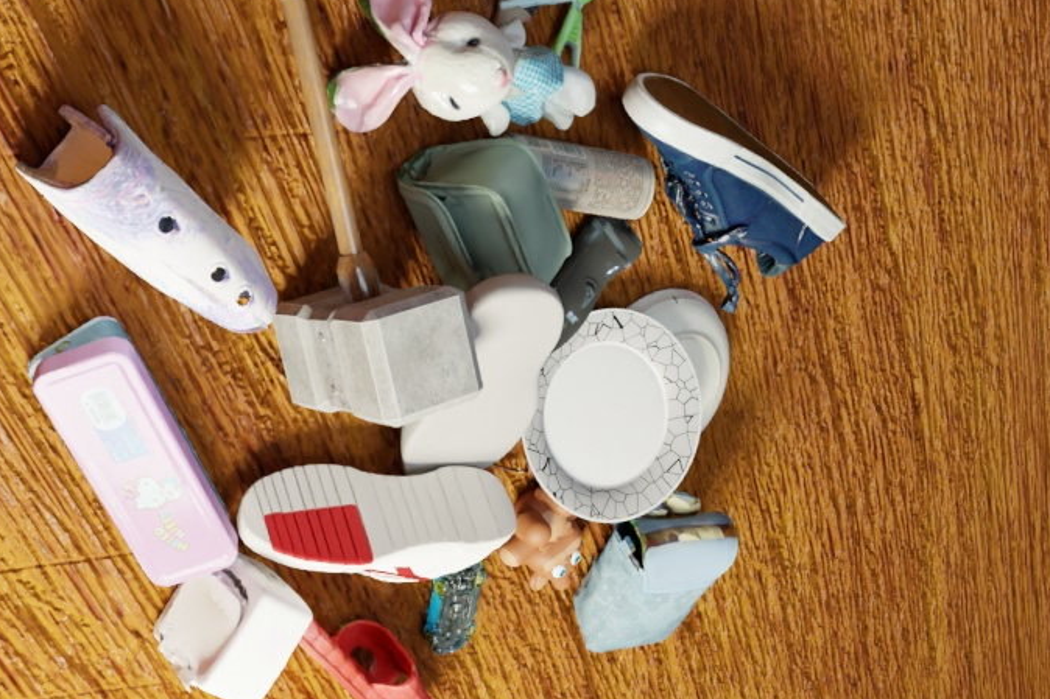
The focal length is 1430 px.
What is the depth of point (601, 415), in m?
1.264
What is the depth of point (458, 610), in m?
1.280
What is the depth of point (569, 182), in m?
1.133
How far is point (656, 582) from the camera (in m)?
1.313
